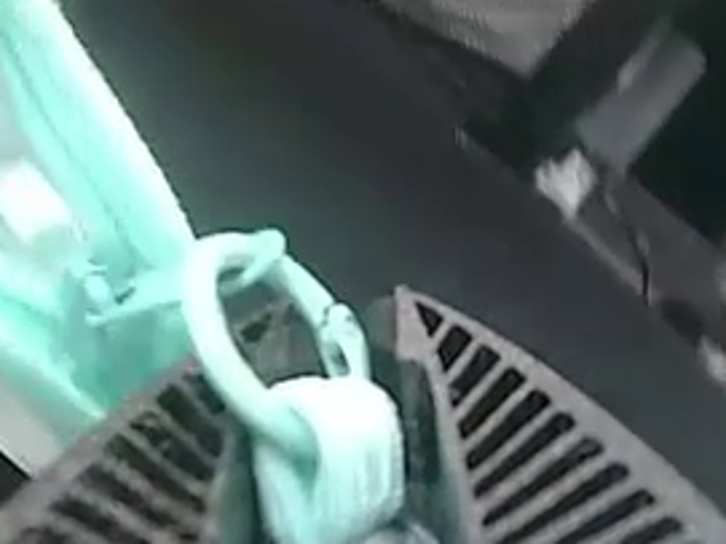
Q: How far off is the spot at pixel (655, 505) from whoever took this picture?
[A] 6 centimetres
[B] 16 centimetres
[C] 10 centimetres
A: [C] 10 centimetres
Q: Depth difference? the spot at pixel (518, 191) vs. the spot at pixel (365, 293).
[A] 31 centimetres
[B] 8 centimetres
[C] 4 centimetres
[D] 16 centimetres
A: [B] 8 centimetres
Q: Check if the spot at pixel (687, 360) is closer to camera than the spot at pixel (103, 521).
[A] No
[B] Yes
A: [A] No
Q: Is the spot at pixel (167, 113) farther from the camera than the spot at pixel (574, 507)?
[A] No
[B] Yes
A: [B] Yes
Q: Distance between the spot at pixel (365, 293) and the spot at pixel (518, 191) please
[A] 23 centimetres
[B] 16 centimetres
[C] 11 centimetres
A: [C] 11 centimetres
